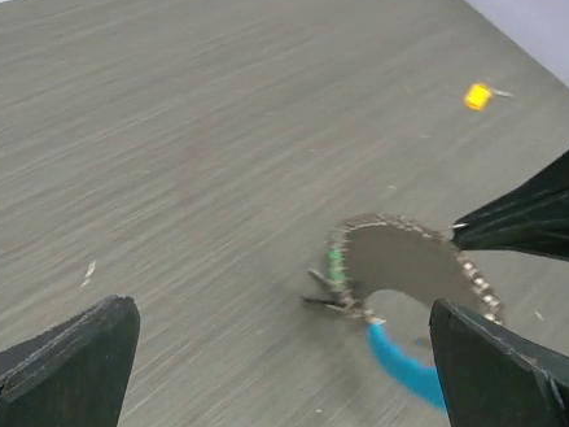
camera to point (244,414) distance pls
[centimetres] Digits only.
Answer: 37.5
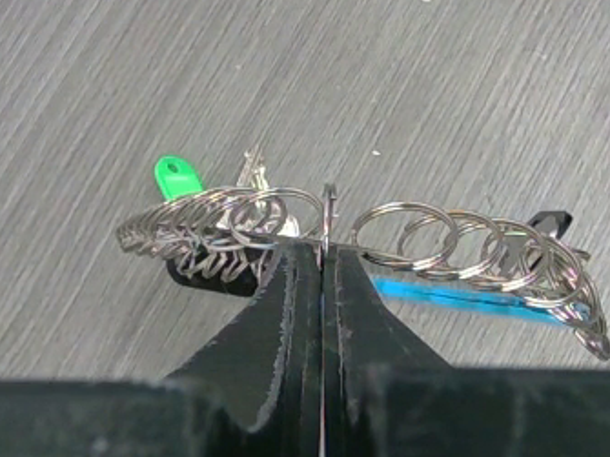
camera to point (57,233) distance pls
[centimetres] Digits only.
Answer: 33.6
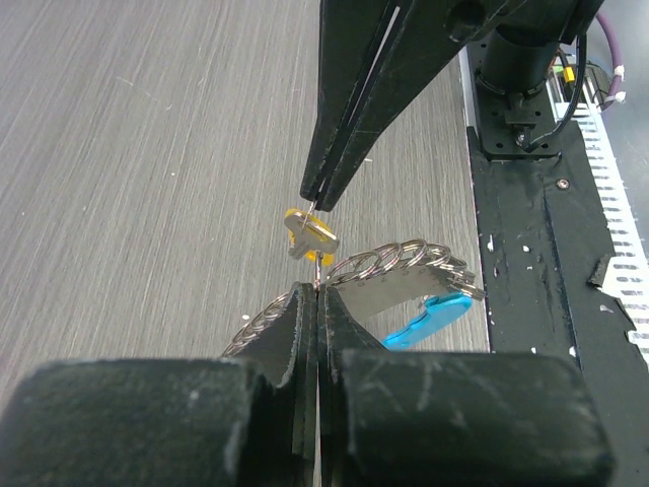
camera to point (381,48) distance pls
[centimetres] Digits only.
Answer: 10.3
